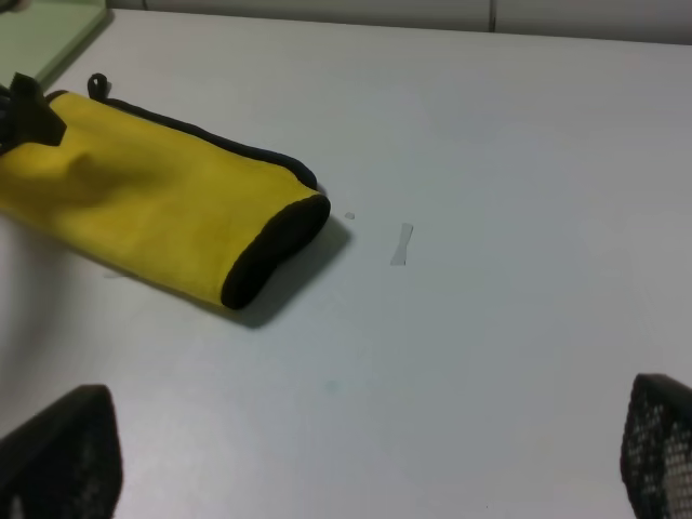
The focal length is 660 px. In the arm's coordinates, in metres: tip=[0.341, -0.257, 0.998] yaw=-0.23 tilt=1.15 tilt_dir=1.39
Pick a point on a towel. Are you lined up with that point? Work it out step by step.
Towel: at (163, 207)
Going straight down, the gripper lands: below the picture
Offset right in the picture ~ -0.141 m
Offset up in the picture ~ 0.278 m
Picture right, in the arm's axes = (cos(yaw), sin(yaw)) = (cos(-0.23), sin(-0.23)) = (0.974, -0.228)
Picture up, in the arm's axes = (-sin(yaw), cos(yaw)) = (0.228, 0.974)
Move = offset right * picture right + offset up * picture up = -0.141 * (0.974, -0.228) + 0.278 * (0.228, 0.974) = (-0.074, 0.303) m
Target = tip + move = (0.341, -0.257) + (-0.074, 0.303) = (0.267, 0.046) m
Distance to move = sqrt((-0.074)**2 + 0.303**2) = 0.312 m
Lined up (within 0.02 m)? 0.312 >= 0.02, so no
